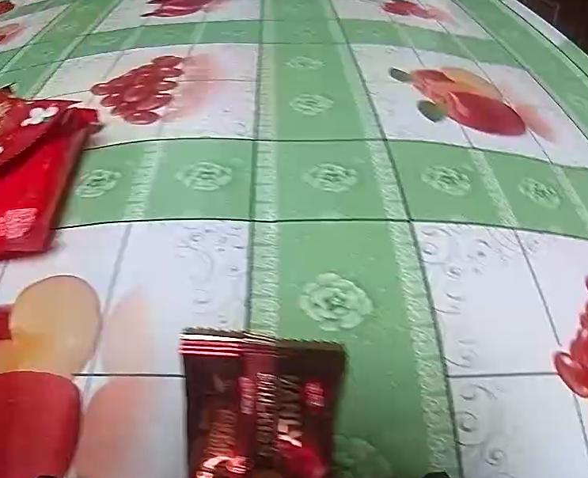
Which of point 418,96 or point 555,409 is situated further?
point 418,96

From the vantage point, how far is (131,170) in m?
0.205

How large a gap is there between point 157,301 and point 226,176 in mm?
70

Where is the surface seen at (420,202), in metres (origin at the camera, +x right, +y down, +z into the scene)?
(0.051, -0.016, 0.194)

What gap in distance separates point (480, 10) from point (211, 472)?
492mm

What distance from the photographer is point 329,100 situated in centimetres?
25.5

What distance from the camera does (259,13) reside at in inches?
14.76

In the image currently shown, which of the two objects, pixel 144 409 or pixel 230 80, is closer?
pixel 144 409

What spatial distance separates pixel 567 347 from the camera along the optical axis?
0.481ft

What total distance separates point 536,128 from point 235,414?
23.6cm

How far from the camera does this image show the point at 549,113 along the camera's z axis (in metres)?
0.275

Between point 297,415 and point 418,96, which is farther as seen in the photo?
point 418,96

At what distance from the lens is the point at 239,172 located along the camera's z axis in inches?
8.04

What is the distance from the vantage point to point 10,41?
371 millimetres

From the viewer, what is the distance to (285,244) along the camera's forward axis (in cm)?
17.3

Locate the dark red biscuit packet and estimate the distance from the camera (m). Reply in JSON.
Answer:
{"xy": [262, 476], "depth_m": 0.112}

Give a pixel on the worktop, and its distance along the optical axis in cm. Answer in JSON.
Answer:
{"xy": [305, 199], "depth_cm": 19.2}

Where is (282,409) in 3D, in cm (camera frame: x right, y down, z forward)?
(-0.3, 4.6, 12.6)

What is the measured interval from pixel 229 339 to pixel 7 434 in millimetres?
73
